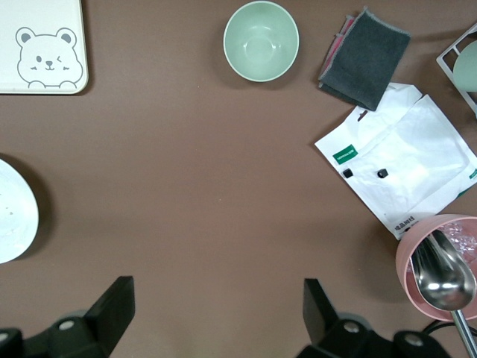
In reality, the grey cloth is ten centimetres wide.
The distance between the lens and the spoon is fifty-one centimetres.
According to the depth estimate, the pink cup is fifty-two centimetres from the camera.
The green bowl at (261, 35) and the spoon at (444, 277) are fifty-four centimetres apart.
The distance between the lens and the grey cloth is forty-nine centimetres.
